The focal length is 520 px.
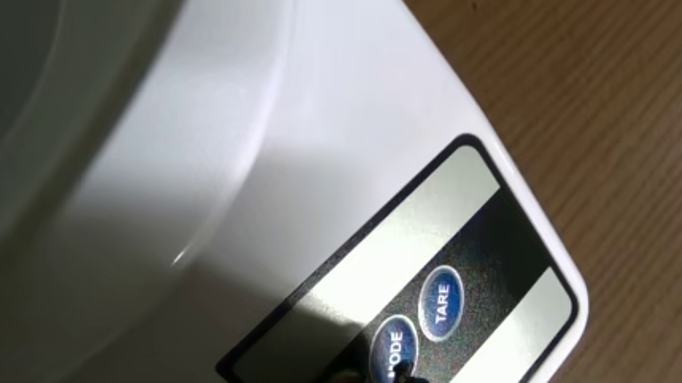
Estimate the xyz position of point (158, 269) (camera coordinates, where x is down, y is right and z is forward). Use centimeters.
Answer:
(1.2, -2.8, 8.1)

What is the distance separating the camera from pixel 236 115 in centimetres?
8.5

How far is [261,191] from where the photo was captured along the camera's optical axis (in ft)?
0.30

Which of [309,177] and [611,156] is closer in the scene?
[309,177]

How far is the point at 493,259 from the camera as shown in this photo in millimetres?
110

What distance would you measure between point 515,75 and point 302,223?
8.0 centimetres

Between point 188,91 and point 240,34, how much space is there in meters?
0.01

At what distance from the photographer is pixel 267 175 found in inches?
3.60

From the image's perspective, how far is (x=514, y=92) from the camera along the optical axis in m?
0.14

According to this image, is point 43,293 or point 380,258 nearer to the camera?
point 43,293

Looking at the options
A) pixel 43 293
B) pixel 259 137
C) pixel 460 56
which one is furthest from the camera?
pixel 460 56

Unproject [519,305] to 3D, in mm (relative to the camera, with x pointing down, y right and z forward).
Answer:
(26, 40, 112)

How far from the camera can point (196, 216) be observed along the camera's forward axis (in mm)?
85

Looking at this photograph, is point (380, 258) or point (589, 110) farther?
point (589, 110)

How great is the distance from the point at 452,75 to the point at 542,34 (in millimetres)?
53

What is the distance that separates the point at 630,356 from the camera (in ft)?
0.47

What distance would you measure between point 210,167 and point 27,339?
0.03 metres

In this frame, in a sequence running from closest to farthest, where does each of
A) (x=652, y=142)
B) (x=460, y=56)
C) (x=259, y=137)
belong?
1. (x=259, y=137)
2. (x=460, y=56)
3. (x=652, y=142)

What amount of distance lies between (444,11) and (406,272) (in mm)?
71

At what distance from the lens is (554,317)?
117 millimetres

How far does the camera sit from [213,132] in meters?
0.08

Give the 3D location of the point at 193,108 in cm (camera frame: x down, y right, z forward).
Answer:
(-1.2, -2.1, 7.9)

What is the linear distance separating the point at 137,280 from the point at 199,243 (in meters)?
0.01
